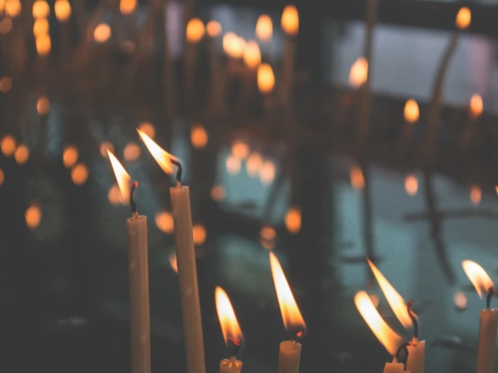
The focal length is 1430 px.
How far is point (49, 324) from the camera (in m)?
0.81
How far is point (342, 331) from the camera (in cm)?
79.4
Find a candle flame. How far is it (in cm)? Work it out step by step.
Location: (286, 300)
Edge pixels: (270, 252), (299, 336)
Span in the image = √((299 - 270)² + (336 - 252)²) = 89 px
Actual span ≈ 3.4 cm
Distance = focal length · actual span / span in the image = 1430 · 3.4 / 89 = 54.6 cm
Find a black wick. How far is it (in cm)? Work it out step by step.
Location: (412, 318)
Edge pixels: (409, 300), (417, 339)
Span in the image = √((417 - 409)² + (339 - 300)²) = 40 px
Actual span ≈ 1.5 cm
Distance = focal length · actual span / span in the image = 1430 · 1.5 / 40 = 53.6 cm
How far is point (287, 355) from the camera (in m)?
0.53
